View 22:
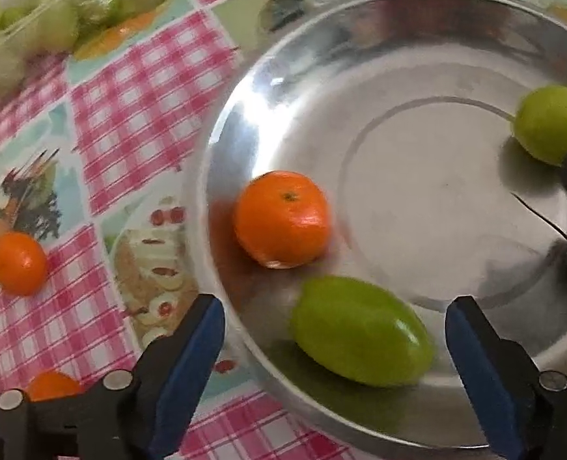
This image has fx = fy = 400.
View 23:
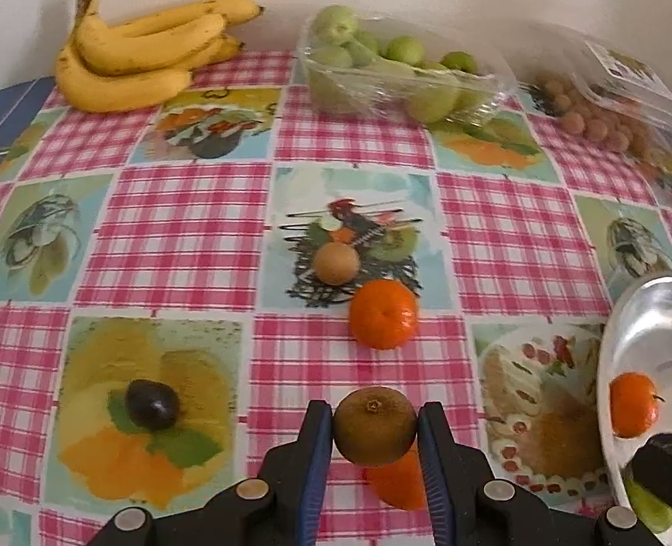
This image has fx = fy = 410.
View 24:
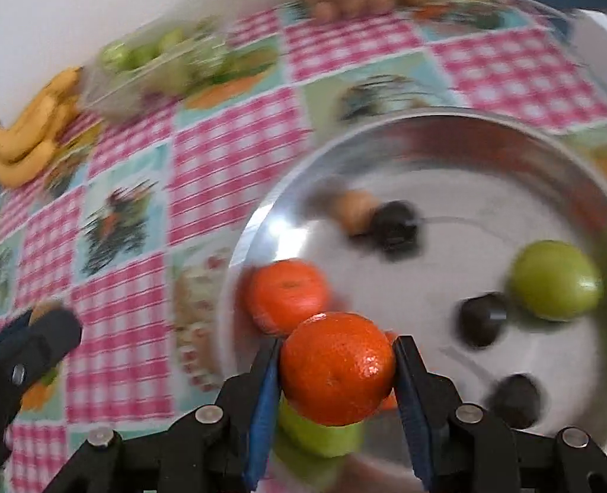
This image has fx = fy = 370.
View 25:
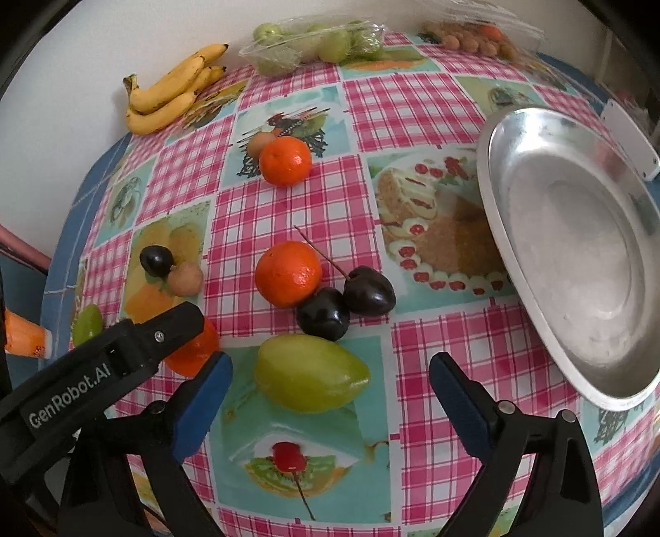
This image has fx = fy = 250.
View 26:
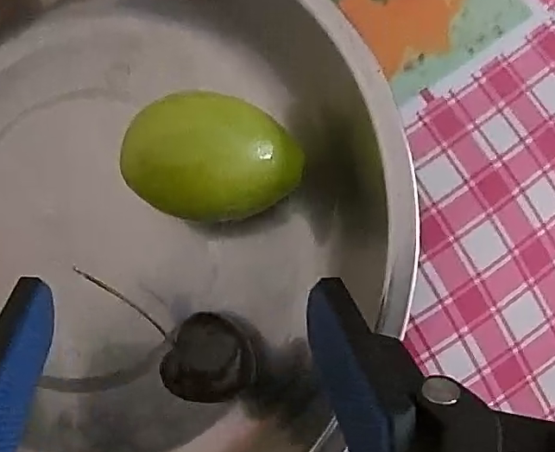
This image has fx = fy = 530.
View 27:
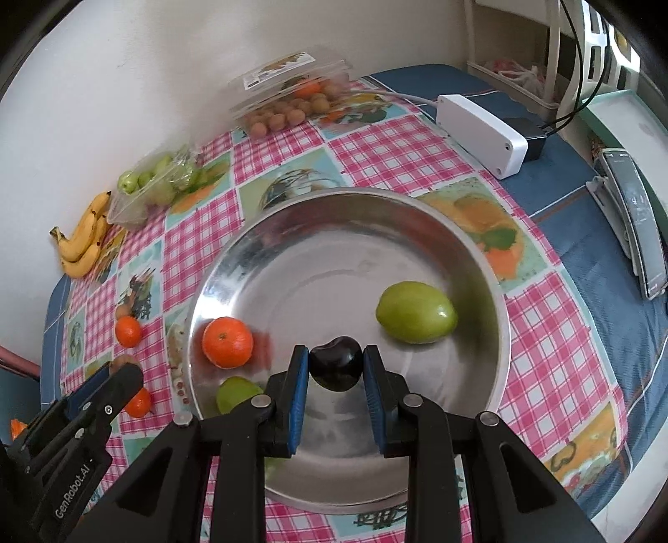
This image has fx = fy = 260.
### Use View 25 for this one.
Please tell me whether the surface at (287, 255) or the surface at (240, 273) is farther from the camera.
the surface at (240, 273)

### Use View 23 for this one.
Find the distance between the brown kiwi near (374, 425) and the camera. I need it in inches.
4.4 inches

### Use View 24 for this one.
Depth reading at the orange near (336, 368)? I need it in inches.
3.9 inches

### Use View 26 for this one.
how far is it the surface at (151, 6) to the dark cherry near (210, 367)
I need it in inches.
5.2 inches

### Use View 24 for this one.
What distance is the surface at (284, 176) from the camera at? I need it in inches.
8.4 inches

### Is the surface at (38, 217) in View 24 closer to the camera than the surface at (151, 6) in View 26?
no

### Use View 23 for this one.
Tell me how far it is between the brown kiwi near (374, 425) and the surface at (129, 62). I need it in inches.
14.7 inches

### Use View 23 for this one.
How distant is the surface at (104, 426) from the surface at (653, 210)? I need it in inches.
18.9 inches

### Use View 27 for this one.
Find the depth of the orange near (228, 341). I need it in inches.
6.7 inches

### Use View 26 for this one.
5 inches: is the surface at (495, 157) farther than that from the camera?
yes

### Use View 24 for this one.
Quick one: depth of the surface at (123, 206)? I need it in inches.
12.1 inches

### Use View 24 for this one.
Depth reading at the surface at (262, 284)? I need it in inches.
7.3 inches

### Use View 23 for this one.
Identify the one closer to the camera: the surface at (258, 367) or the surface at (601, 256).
the surface at (258, 367)

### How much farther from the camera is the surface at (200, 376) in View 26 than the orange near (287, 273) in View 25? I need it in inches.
1.1 inches

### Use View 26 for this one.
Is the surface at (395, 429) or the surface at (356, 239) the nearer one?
the surface at (395, 429)

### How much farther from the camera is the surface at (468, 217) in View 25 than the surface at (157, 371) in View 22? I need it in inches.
2.2 inches

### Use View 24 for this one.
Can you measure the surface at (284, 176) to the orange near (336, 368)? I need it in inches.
5.5 inches

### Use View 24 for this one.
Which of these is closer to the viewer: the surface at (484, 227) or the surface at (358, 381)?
the surface at (358, 381)

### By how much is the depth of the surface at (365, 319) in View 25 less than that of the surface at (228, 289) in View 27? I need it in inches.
2.9 inches

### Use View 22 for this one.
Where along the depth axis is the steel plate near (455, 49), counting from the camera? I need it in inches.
7.8 inches

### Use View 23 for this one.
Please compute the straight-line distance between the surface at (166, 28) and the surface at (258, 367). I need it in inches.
13.5 inches

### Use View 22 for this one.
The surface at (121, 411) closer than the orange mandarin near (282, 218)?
yes

